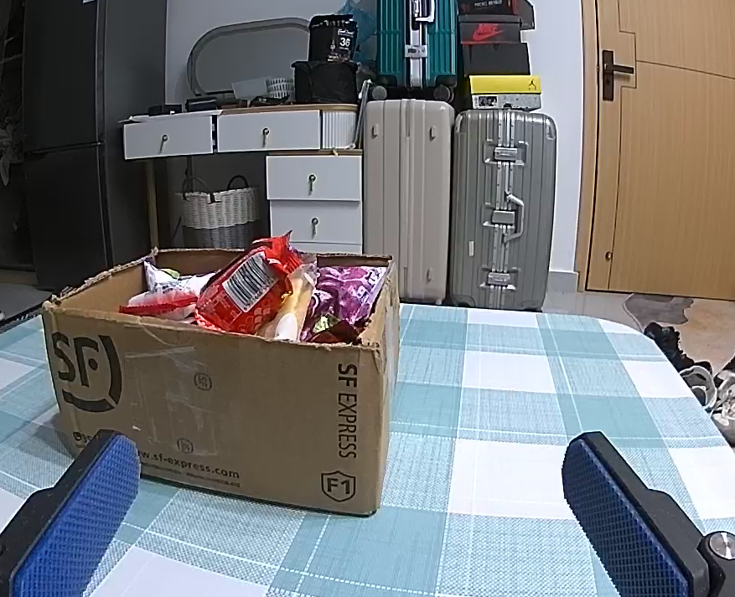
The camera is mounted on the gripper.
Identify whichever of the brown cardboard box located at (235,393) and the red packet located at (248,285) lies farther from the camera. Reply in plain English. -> Measured from the camera, the farther of the brown cardboard box located at (235,393) and the red packet located at (248,285) is the red packet.
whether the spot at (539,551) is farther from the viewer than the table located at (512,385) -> No
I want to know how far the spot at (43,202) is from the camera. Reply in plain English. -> By my estimate, the spot at (43,202) is 228.2 cm from the camera.
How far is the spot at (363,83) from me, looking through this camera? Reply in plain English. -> The spot at (363,83) lies at roughly 198.3 cm from the camera.
